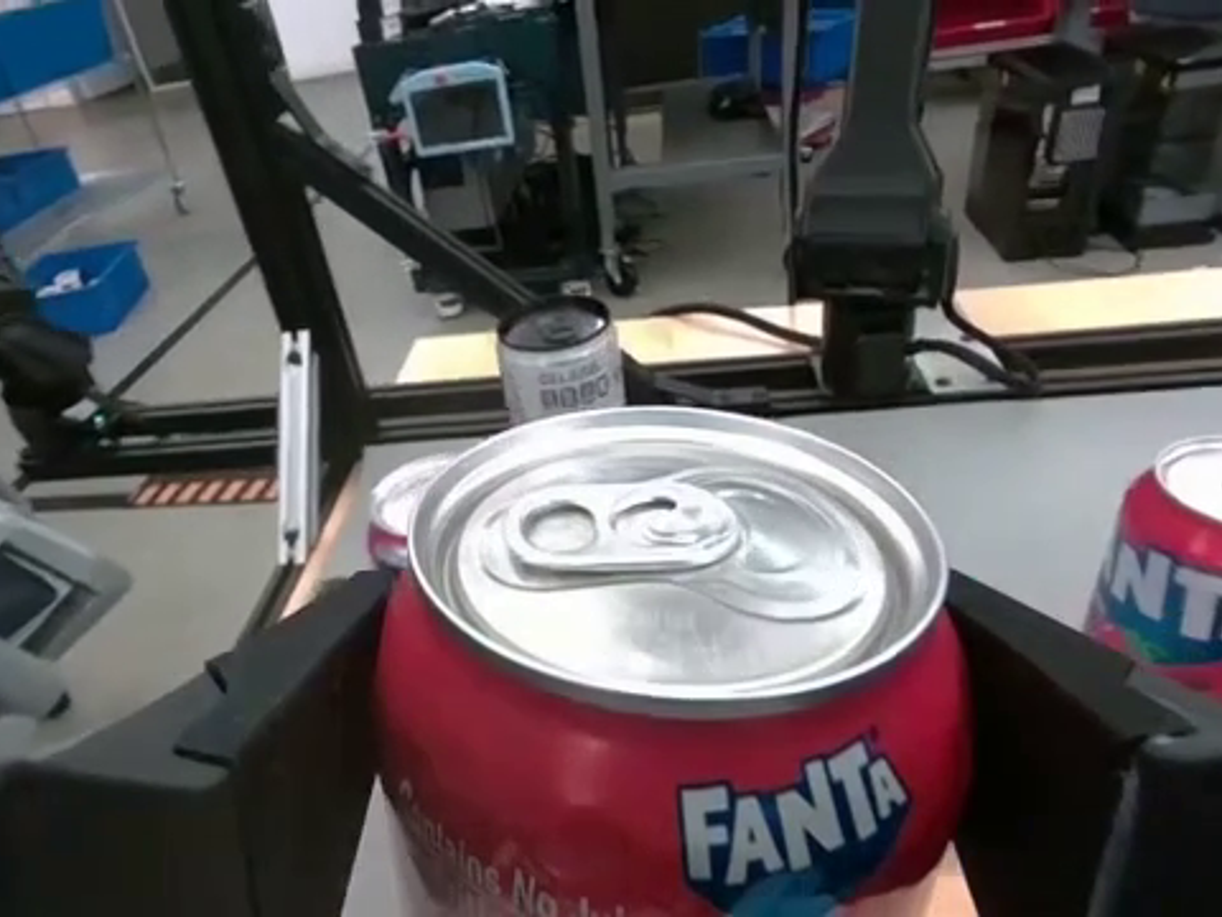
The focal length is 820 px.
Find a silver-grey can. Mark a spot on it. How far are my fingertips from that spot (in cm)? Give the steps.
Where the fingertips would meet: at (613, 604), depth ≈ 10.9 cm
Silver-grey can: at (556, 340), depth ≈ 36.9 cm
Ahead = object depth − fingertip depth = 36.9 − 10.9 = 26.0 cm
Right of the fingertips ≈ 0.0 cm
Down from the fingertips ≈ -7.4 cm
Straight-line distance = √(ahead² + right² + down²) = √(26.0² + 0.0² + (-7.4)²) = 27.0 cm
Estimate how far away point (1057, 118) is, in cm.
235.7
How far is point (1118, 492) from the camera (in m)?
0.436
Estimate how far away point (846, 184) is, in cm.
46.3
